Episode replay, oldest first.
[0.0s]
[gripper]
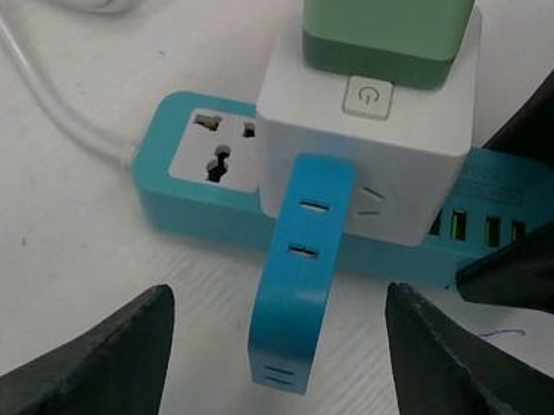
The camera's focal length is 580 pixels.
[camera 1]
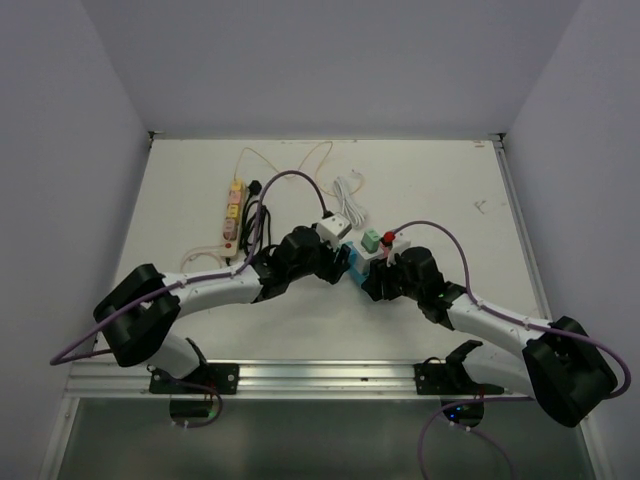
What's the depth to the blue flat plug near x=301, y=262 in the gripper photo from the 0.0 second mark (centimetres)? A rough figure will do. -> 14 cm
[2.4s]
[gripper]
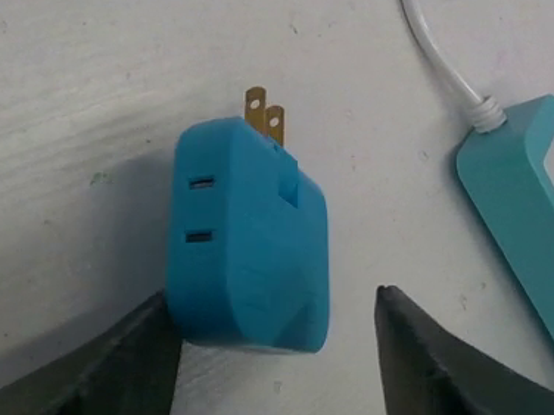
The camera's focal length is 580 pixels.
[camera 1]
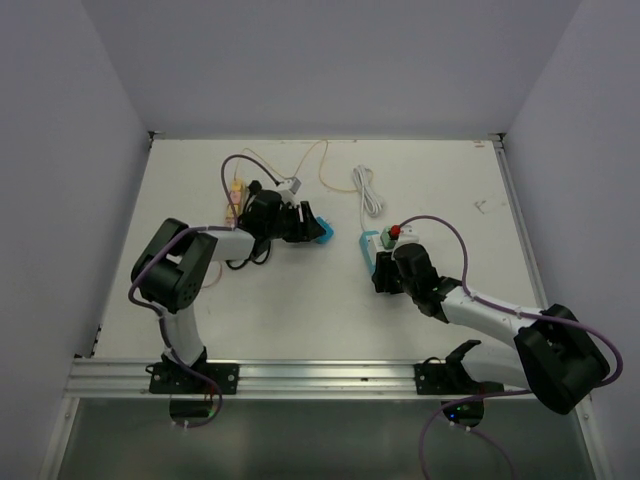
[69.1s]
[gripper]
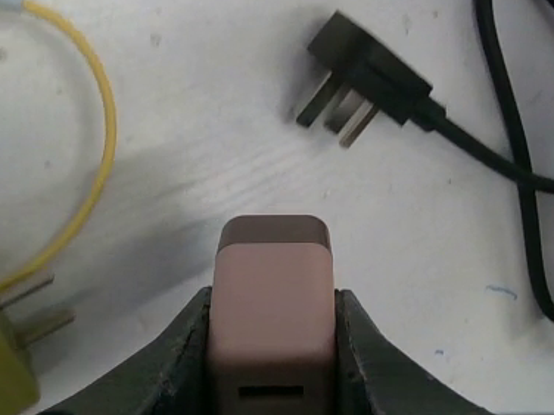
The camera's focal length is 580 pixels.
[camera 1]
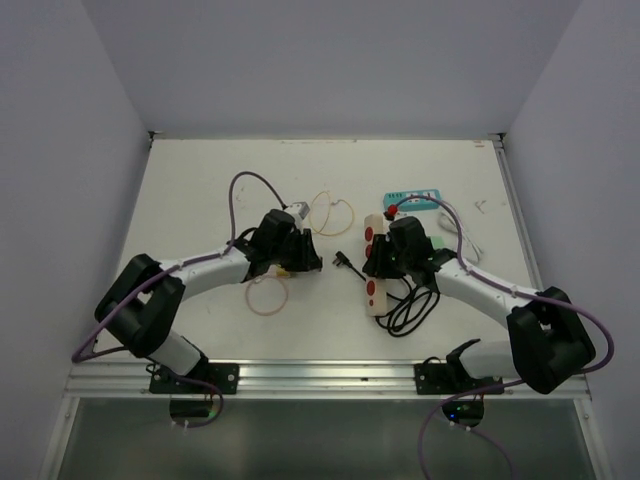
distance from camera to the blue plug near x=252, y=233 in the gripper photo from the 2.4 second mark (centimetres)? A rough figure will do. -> 13 cm
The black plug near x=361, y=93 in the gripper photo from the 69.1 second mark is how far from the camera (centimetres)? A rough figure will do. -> 17 cm
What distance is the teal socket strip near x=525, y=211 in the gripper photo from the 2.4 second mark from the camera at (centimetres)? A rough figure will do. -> 22 cm
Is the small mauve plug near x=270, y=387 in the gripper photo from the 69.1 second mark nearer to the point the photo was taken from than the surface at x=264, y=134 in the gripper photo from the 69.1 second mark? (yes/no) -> yes
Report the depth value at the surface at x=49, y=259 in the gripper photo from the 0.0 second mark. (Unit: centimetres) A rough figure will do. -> 24 cm
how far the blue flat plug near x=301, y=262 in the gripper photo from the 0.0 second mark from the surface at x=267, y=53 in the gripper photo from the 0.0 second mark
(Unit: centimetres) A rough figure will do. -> 15 cm
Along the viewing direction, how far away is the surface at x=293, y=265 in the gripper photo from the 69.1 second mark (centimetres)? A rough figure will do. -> 12 cm
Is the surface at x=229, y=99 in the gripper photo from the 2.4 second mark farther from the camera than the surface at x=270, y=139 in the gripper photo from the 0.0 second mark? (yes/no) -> yes
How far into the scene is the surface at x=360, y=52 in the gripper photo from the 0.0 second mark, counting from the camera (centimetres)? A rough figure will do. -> 15 cm
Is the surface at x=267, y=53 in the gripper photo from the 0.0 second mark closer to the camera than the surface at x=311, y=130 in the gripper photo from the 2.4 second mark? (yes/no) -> no
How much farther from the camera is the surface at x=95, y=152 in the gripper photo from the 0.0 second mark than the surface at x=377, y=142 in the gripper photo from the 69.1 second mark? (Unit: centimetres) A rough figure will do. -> 4 cm
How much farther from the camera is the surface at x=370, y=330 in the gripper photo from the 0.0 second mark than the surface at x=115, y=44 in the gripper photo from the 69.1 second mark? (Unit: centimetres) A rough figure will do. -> 8 cm
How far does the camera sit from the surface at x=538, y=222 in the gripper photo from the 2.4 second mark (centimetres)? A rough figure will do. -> 22 cm
